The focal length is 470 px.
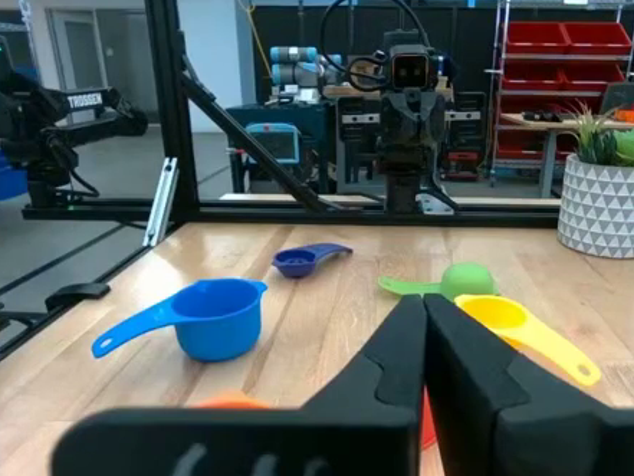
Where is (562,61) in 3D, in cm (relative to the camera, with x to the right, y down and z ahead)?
(207.9, -150.0, 368.2)

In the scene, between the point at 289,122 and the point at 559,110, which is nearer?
the point at 289,122

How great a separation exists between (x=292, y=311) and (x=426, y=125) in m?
0.259

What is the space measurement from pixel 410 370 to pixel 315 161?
3.044 metres

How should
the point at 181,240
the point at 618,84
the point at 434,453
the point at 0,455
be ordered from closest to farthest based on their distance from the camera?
the point at 434,453 < the point at 0,455 < the point at 181,240 < the point at 618,84

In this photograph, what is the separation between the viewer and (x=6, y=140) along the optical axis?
2.491 feet

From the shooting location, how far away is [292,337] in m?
0.448

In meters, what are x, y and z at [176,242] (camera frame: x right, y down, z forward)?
(-0.204, 0.006, 0.714)

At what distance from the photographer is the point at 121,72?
15.844 ft

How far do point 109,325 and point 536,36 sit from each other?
4197 millimetres

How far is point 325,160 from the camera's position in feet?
9.811

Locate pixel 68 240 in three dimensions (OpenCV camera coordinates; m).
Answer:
(-1.648, 0.018, 3.331)

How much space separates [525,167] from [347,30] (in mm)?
1808

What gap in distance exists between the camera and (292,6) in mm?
3866

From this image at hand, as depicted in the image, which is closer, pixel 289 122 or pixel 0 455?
pixel 0 455

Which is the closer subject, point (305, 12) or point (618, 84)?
point (618, 84)

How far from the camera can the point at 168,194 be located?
750mm

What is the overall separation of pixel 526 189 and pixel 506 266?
10.135 feet

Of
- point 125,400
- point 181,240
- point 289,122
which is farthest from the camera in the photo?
point 289,122

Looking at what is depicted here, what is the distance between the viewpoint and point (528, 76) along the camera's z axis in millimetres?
3780

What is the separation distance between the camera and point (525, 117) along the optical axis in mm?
3286

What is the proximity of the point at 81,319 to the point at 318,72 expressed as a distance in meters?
2.632

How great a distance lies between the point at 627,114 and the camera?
278.2 centimetres
